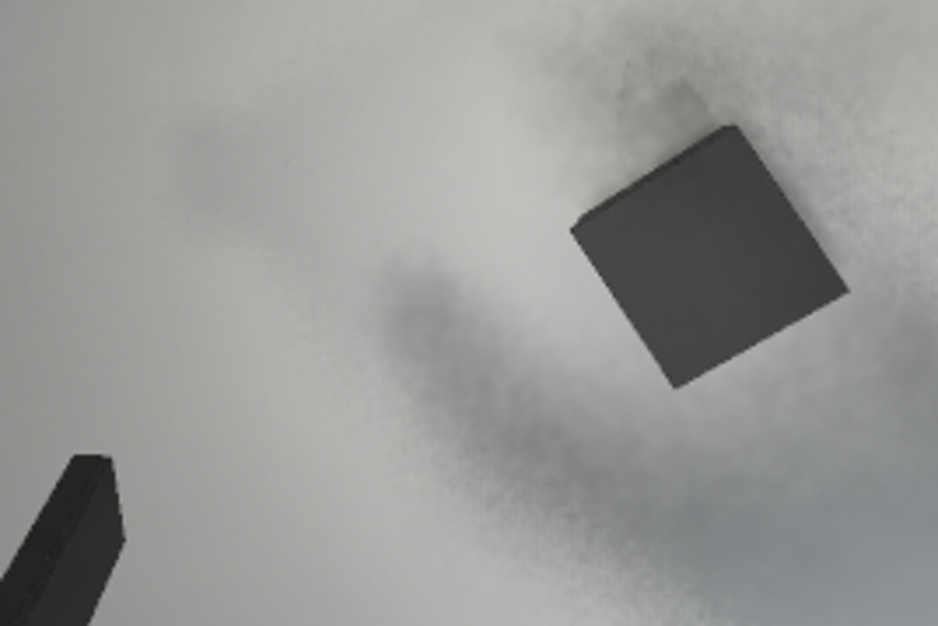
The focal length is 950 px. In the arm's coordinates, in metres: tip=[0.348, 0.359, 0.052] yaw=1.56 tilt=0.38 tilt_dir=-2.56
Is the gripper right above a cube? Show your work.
Cube: pixel (708, 257)
Where the gripper would land: (592, 320)
Error right in the image ≈ 0.021 m
Error up in the image ≈ 0.017 m
Image right, in the arm's axes = (cos(yaw), sin(yaw)) = (cos(1.56), sin(1.56)) = (0.011, 1.000)
Image up, in the arm's axes = (-sin(yaw), cos(yaw)) = (-1.000, 0.011)
Move = error right * image right + error up * image up = 0.021 * (0.011, 1.000) + 0.017 * (-1.000, 0.011) = (-0.017, 0.021) m
Goal = tip + move = (0.348, 0.359) + (-0.017, 0.021) = (0.331, 0.380) m
Length of the move = sqrt((-0.017)^2 + 0.021^2) = 0.027 m
Lined up (within 0.02 m)? 0.027 >= 0.02, so no
